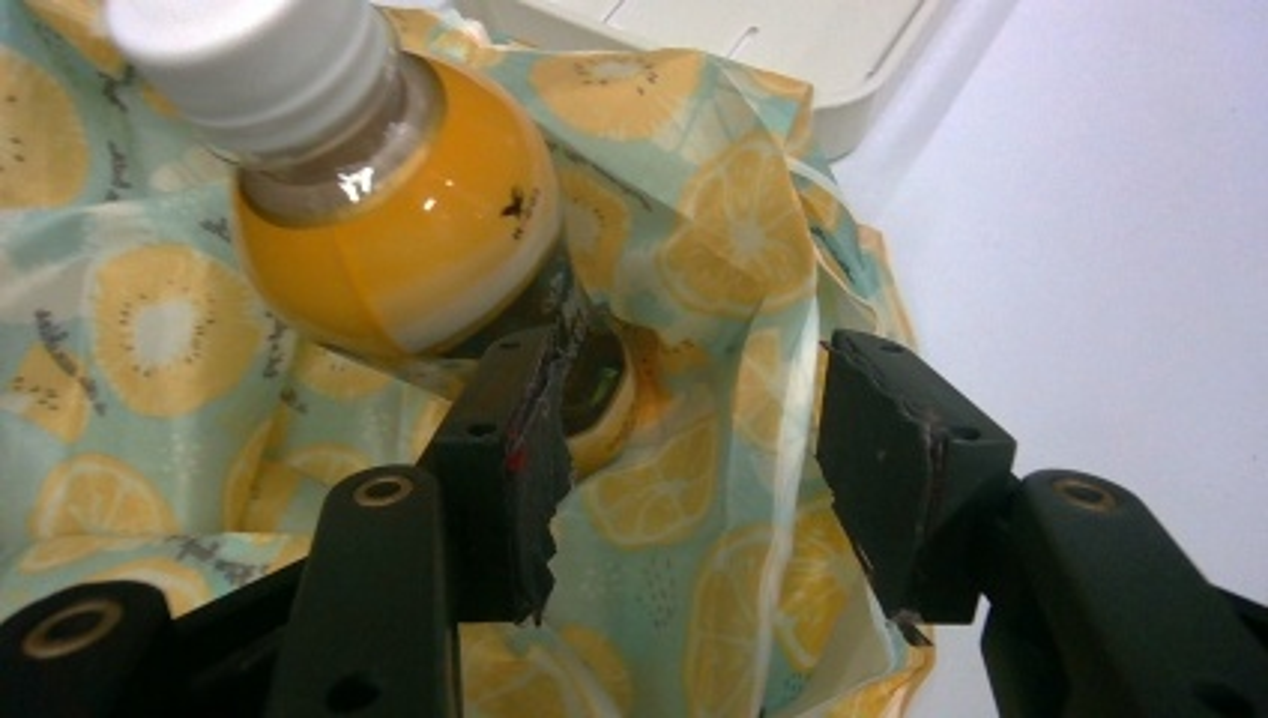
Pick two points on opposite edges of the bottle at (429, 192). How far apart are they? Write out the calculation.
True size: about 5.6 cm
Opposite edges: (258, 289), (537, 132)
Size in pixels = sqrt((537 - 258)^2 + (289 - 132)^2) = 320 px
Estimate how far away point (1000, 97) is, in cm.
25.2
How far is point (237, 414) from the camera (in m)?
0.19
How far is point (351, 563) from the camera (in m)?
0.06
